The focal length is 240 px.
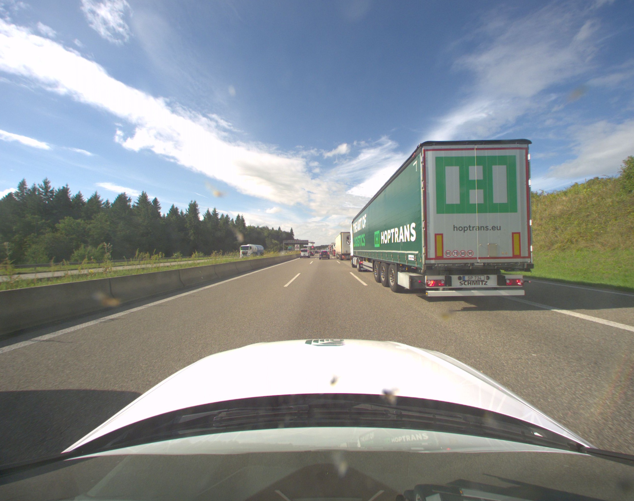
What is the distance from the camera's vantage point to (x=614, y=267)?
11.8 meters

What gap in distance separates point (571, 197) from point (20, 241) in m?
121

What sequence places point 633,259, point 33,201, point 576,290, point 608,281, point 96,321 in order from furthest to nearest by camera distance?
point 33,201, point 633,259, point 608,281, point 576,290, point 96,321

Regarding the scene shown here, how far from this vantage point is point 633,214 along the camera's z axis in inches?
539

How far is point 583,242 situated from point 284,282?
18443mm

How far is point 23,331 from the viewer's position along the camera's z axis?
16.6 ft

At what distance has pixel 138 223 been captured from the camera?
7817 centimetres

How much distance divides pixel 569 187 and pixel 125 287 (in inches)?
1381

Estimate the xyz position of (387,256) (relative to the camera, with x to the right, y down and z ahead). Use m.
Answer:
(2.42, 0.27, 8.76)

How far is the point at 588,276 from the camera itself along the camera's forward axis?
1191cm

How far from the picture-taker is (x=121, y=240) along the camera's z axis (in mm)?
73343

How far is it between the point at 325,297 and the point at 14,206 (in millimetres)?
124380

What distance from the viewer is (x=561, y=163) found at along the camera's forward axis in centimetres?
511

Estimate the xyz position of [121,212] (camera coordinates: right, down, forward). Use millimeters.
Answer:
(-62723, -11382, 74391)

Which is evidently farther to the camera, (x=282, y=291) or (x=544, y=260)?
(x=544, y=260)

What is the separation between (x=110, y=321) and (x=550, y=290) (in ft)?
42.8

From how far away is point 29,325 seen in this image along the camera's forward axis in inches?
204

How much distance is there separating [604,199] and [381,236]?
792 inches

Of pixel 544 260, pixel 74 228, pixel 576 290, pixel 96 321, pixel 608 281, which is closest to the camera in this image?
pixel 96 321

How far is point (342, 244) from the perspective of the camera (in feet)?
107

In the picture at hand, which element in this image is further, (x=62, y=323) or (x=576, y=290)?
(x=576, y=290)

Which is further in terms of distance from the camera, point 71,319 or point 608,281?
point 608,281

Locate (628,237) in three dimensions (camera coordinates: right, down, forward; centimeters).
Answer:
(1640, -63, 1265)
